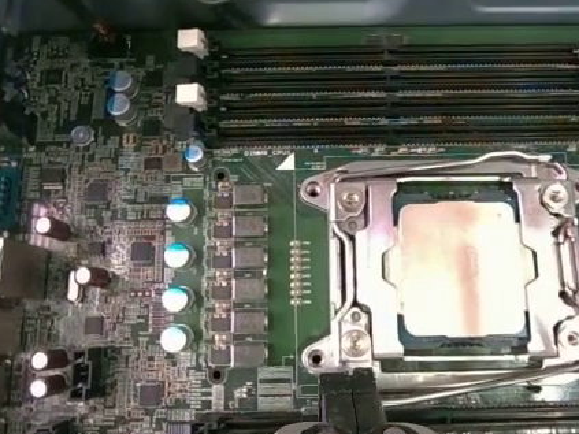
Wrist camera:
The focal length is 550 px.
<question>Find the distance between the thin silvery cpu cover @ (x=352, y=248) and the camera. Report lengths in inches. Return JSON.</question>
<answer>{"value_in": 7.0}</answer>
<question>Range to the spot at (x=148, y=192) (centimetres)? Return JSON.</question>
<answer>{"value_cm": 19.0}</answer>
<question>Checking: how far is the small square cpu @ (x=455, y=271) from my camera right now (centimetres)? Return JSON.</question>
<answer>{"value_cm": 17.3}</answer>
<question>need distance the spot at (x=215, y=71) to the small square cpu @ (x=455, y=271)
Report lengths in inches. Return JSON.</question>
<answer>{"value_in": 4.1}</answer>
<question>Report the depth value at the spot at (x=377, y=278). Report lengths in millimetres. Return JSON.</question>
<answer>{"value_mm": 175}</answer>
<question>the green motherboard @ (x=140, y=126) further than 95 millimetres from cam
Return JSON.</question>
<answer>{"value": true}</answer>
